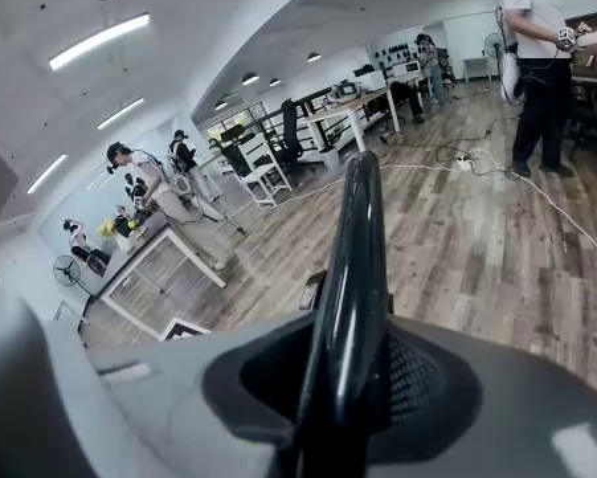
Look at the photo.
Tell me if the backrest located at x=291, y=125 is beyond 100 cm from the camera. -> yes
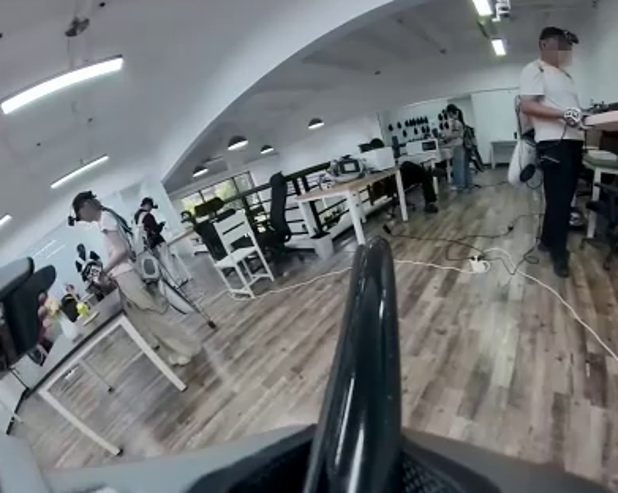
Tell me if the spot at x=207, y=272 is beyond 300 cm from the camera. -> yes
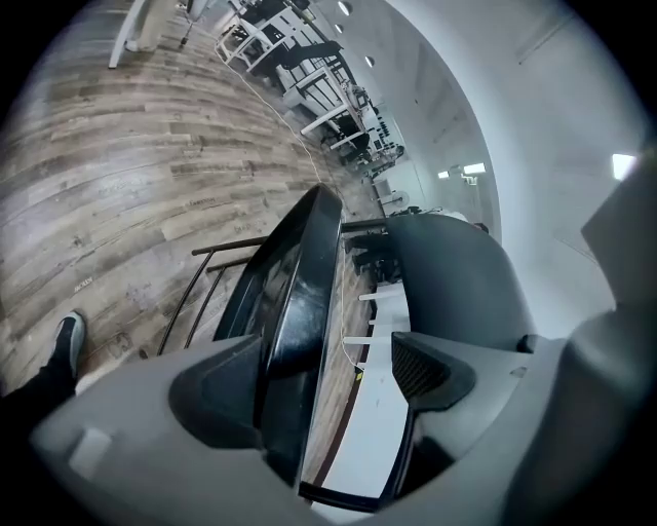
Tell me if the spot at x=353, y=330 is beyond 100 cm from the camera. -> yes
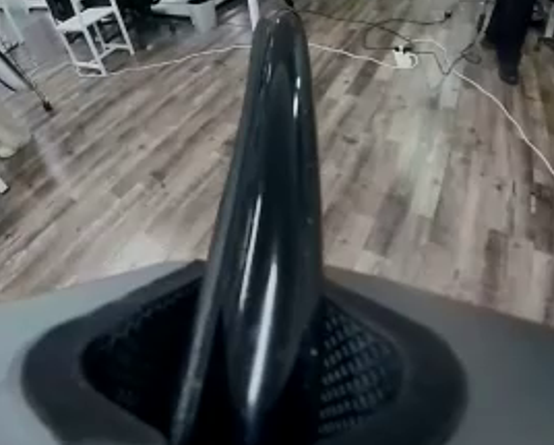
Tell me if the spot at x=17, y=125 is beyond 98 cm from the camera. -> yes
